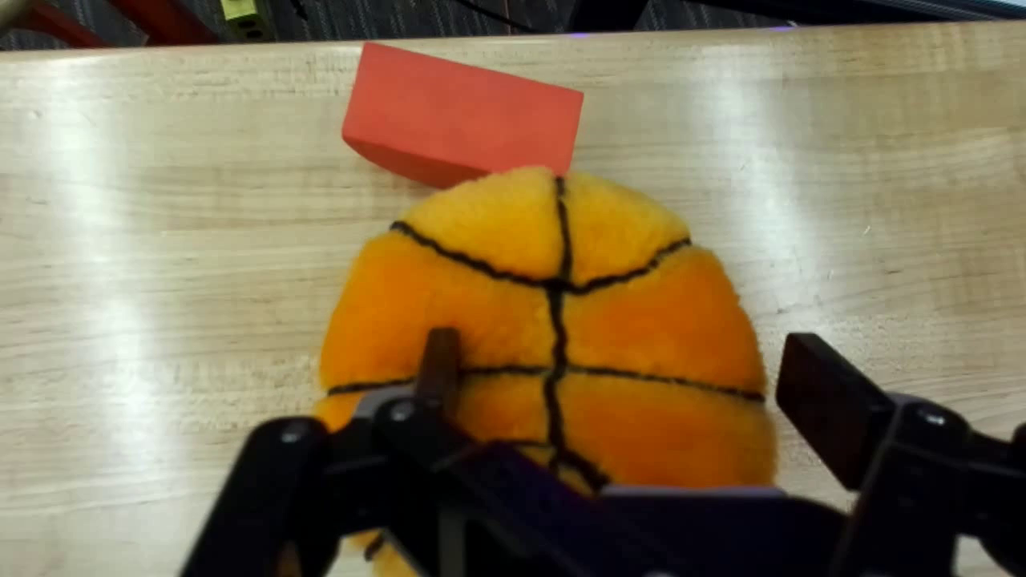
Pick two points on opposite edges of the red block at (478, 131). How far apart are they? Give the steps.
Real size ~ 8.0 cm
Endpoints: (350, 101), (572, 154)
Apparent size = sqrt((572 - 350)**2 + (154 - 101)**2) = 228 px
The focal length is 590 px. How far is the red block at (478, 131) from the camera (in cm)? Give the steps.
Depth = focal length * real size / apparent size = 590 * 8.0 / 228 = 20.7 cm
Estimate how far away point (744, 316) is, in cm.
15.5
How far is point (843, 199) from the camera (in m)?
0.255
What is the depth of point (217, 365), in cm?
23.4
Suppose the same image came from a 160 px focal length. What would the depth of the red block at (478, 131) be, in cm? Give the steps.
Depth = focal length * real size / apparent size = 160 * 8.0 / 228 = 5.6 cm
